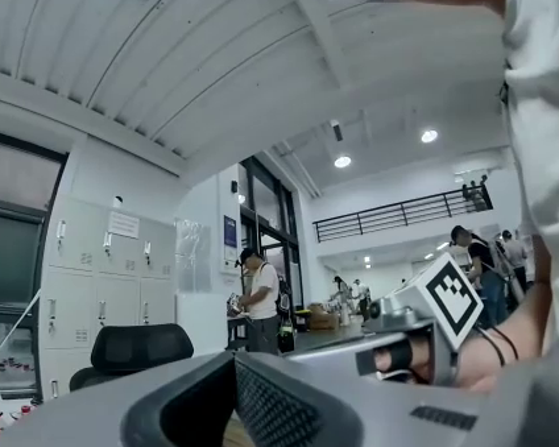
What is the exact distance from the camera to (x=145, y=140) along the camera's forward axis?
1757 mm

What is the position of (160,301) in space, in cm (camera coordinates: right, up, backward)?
(-81.8, -53.7, -114.6)

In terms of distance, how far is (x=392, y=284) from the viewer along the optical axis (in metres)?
6.977

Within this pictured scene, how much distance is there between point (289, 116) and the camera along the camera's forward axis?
1704 mm

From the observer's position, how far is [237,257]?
2.882m

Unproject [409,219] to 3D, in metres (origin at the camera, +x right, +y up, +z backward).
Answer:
(4.214, 0.229, -6.291)

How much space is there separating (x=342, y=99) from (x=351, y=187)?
6099 mm

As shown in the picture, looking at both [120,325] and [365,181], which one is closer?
[120,325]

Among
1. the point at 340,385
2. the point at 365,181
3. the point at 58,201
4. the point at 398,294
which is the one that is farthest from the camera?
the point at 365,181

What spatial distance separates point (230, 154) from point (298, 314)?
442.7cm

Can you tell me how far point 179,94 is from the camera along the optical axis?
4.829 feet

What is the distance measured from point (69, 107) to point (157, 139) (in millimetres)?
942

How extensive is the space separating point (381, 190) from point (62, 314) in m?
7.938

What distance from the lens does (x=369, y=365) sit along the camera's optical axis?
0.427 feet

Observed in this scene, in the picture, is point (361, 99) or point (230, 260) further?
point (230, 260)

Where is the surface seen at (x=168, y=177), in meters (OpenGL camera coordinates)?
(-1.245, 0.575, -2.056)

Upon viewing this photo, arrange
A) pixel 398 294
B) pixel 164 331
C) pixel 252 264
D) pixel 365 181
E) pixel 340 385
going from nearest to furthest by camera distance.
pixel 340 385 < pixel 398 294 < pixel 164 331 < pixel 252 264 < pixel 365 181

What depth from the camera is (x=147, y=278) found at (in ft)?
3.632

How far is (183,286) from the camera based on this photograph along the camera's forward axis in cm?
145.8

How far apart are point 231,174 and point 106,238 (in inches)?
102.21

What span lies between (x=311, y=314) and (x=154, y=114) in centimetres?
535.7

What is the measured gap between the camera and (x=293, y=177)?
6.553m

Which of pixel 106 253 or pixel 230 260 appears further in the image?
pixel 230 260
